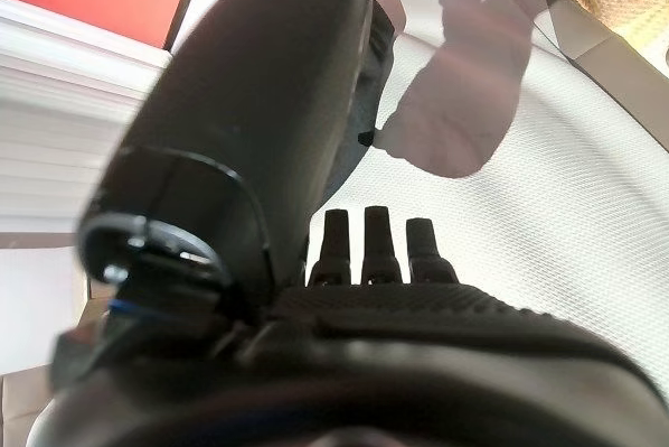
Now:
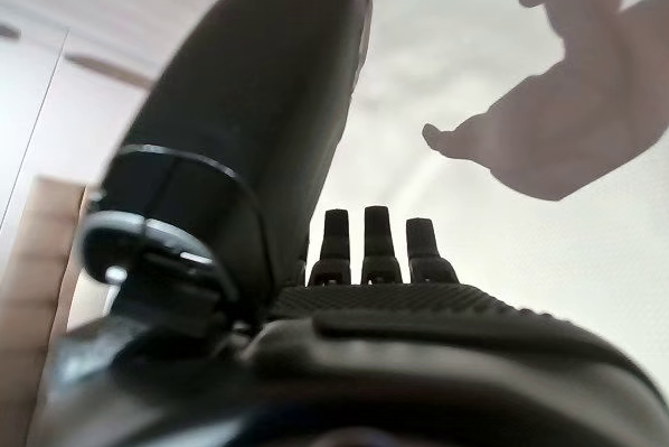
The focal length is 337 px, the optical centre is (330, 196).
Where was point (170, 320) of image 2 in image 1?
on the gripper
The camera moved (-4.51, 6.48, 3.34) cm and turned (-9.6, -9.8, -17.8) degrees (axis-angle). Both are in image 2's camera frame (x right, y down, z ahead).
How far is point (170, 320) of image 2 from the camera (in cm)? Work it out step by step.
In image 1: it moves with the camera, so can't triangulate
Depth ≈ 5.3 cm
